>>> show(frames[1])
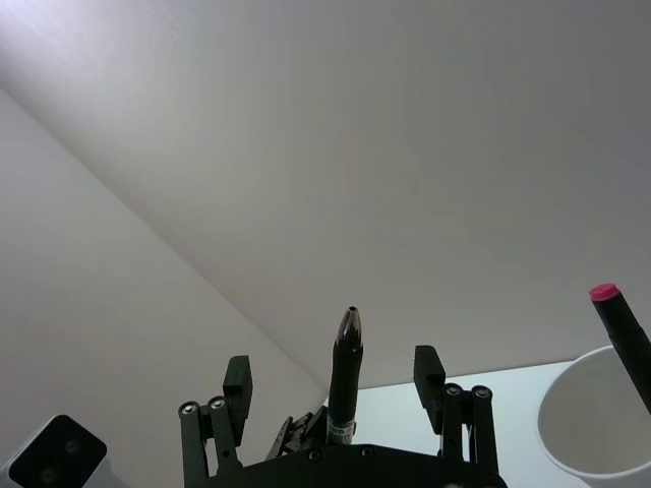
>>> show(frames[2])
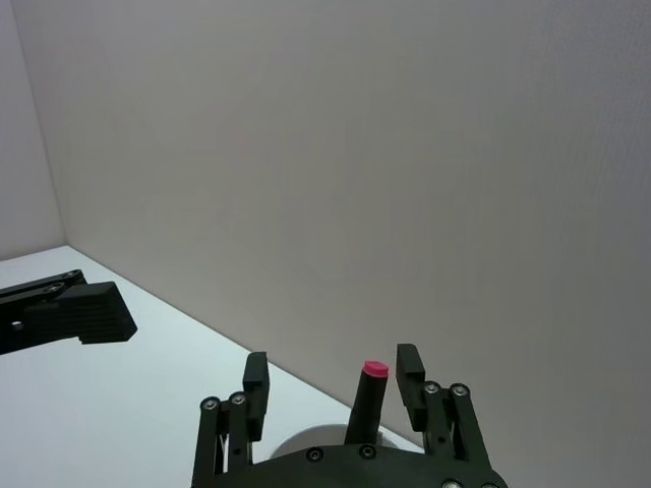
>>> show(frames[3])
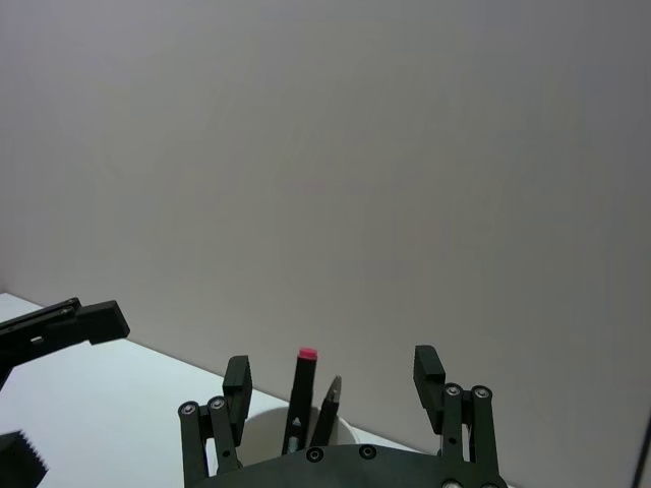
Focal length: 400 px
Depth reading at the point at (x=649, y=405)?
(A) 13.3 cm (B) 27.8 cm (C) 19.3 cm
B
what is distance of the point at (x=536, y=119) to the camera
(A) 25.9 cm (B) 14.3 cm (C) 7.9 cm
A
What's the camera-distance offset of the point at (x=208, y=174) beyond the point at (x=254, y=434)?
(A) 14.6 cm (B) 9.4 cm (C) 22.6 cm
A
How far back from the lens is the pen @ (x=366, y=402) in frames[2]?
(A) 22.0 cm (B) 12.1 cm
A
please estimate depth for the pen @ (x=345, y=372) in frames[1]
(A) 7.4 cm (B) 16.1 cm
B
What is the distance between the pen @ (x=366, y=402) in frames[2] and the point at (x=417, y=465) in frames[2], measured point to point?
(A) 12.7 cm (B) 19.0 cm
A
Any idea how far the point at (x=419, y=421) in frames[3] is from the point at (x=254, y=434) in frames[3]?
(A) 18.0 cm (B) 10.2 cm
A
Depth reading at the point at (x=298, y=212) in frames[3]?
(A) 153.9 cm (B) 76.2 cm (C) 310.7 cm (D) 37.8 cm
D
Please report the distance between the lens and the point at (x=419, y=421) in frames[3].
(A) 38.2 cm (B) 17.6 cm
A
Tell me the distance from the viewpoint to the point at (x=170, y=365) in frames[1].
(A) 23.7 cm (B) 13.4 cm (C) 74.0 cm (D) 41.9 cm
C
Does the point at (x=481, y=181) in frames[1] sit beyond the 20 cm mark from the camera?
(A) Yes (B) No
A
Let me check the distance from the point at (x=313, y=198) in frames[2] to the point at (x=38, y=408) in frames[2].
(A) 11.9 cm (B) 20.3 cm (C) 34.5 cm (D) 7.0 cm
C
